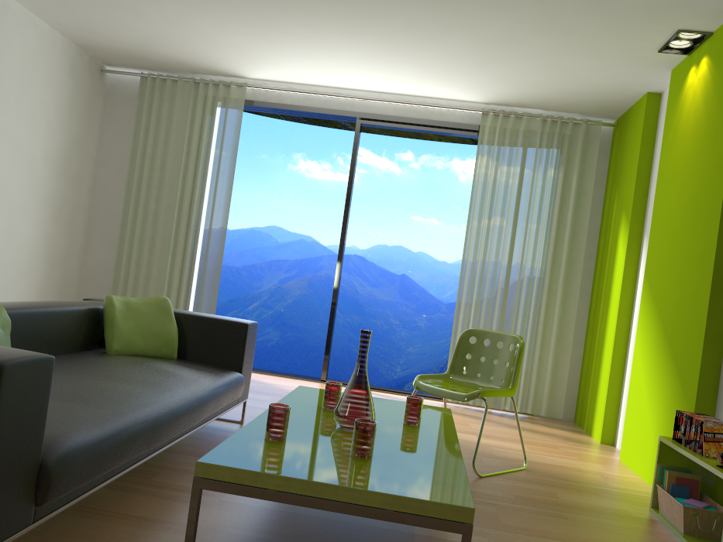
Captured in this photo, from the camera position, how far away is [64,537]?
2.14m

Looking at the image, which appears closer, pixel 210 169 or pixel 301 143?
pixel 210 169

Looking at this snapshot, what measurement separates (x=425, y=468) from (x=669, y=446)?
1762 mm

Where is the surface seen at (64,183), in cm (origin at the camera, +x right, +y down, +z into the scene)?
(-259, -77, 596)

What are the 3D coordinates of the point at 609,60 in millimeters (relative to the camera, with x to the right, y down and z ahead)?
(1656, -1405, 4642)

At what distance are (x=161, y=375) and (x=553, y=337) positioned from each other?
3722mm

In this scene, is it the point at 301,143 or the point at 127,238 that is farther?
the point at 301,143

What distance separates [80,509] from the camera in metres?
2.40

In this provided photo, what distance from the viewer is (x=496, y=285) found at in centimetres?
599

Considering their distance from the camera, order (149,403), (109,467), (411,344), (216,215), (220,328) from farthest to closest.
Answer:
(411,344), (216,215), (220,328), (149,403), (109,467)

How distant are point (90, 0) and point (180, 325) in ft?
8.22

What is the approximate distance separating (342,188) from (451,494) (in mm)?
10662

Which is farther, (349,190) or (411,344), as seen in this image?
(411,344)

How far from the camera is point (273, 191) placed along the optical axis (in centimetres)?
1229

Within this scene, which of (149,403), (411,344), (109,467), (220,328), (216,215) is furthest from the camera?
(411,344)

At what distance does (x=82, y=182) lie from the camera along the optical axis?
626cm

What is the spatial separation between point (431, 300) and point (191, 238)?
672 centimetres

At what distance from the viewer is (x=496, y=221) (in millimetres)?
5981

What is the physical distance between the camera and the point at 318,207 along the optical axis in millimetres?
12415

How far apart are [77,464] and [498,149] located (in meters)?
4.78

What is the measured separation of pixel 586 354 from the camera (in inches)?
232

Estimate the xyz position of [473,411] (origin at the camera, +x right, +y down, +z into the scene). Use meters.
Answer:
(0.94, 1.18, 5.78)

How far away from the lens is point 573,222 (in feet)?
19.4
